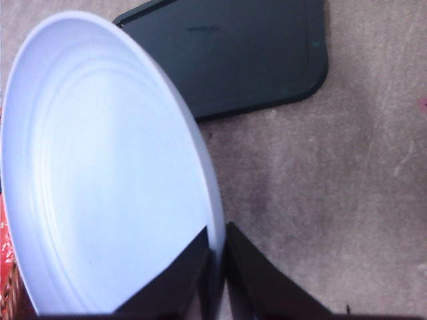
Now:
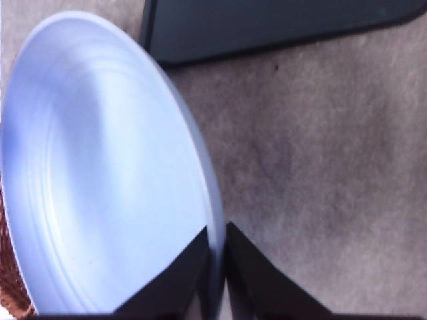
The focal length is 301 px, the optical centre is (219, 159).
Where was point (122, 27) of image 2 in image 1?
hidden
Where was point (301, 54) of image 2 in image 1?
[229, 124]
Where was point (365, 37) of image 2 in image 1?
[275, 111]
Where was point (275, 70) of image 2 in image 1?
[210, 138]
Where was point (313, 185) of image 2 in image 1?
hidden
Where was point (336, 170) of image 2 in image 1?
[262, 223]
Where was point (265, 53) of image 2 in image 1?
[201, 123]
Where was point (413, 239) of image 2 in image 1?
[326, 282]
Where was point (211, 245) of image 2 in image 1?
on the gripper
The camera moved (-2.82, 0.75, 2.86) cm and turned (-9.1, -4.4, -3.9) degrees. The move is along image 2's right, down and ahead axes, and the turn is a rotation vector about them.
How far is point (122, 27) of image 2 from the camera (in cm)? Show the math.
Same point in image 1: hidden, so can't triangulate
Depth by eye: about 36.7 cm
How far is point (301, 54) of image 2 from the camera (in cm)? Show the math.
Same point in image 1: (229, 124)
Lens distortion: small
Without the rotation = (229, 124) rotated by (9.1, 4.4, 3.9) degrees = (257, 75)
Parallax in x = 257 - 301 = -44 px
Pixels from centre = 257 - 219 = 38 px
Depth = (focal length * move right - pixels from centre * move ahead) / parallax = (301 * (-2.82) - 38 * 2.86) / (-44) = (-848.82 - 108.68) / (-44) = -957.5 / (-44) = 21.8 cm
